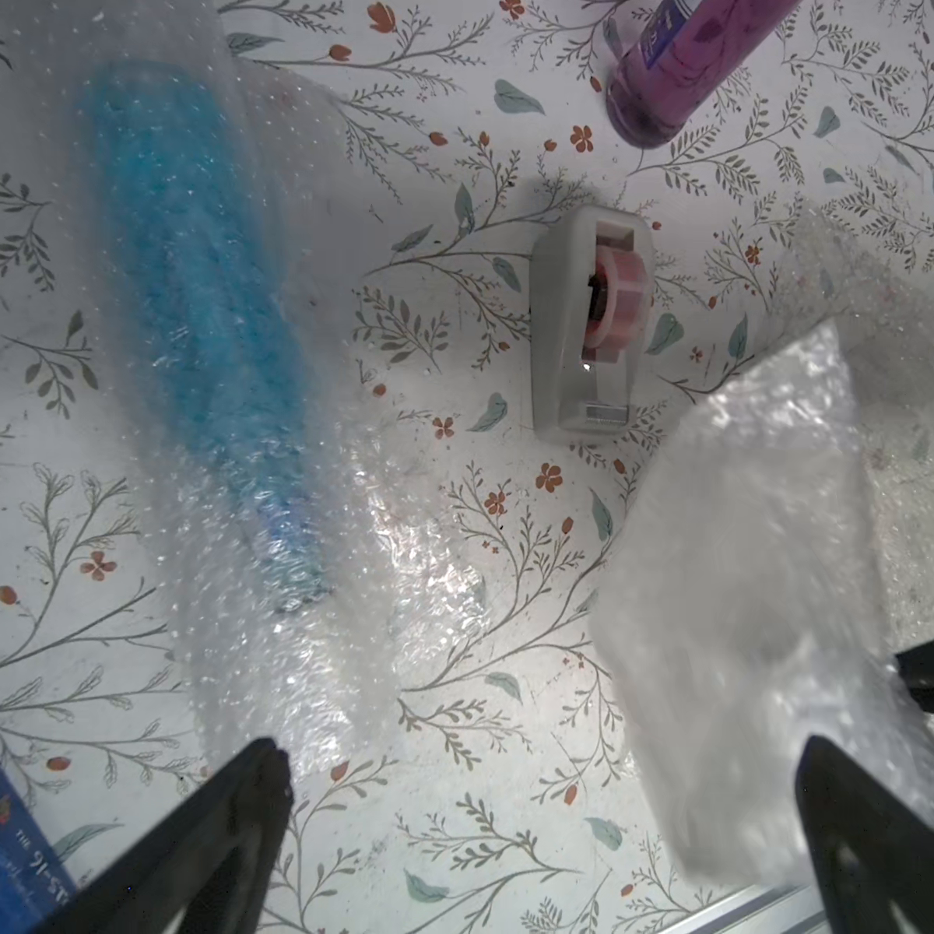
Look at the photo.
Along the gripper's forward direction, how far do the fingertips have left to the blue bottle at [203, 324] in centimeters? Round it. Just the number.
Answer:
14
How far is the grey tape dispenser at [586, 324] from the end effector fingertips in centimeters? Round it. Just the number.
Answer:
22
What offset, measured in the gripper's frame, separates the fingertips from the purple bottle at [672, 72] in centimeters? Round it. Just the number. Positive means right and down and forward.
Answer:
[7, -14, 29]
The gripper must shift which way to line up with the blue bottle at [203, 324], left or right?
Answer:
left
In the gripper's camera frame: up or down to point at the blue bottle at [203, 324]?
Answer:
up
